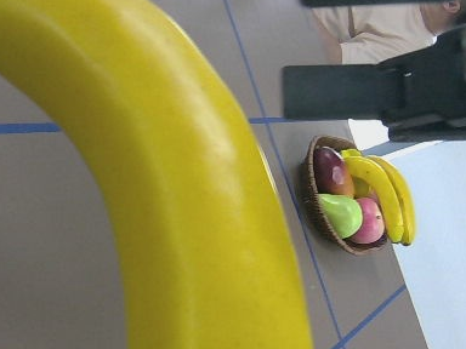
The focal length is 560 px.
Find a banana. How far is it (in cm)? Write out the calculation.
Position in the image: (363, 167)
Opposite edges: (358, 157), (403, 231)
Size in the image = √((403 − 358)² + (231 − 157)²) = 87 px
Real size ≈ 15.8 cm
Depth = focal length × real size / size in the image = 560 × 15.8 / 87 = 101.7 cm
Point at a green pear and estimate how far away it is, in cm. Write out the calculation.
Position in the image: (341, 209)
Opposite edges: (334, 195), (355, 232)
Size in the image = √((355 − 334)² + (232 − 195)²) = 43 px
Real size ≈ 7.2 cm
Depth = focal length × real size / size in the image = 560 × 7.2 / 43 = 93.8 cm
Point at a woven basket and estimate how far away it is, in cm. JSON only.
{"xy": [310, 192], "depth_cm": 95.8}
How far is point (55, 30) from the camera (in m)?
0.136
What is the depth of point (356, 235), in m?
0.993
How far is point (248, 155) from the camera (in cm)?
13.6
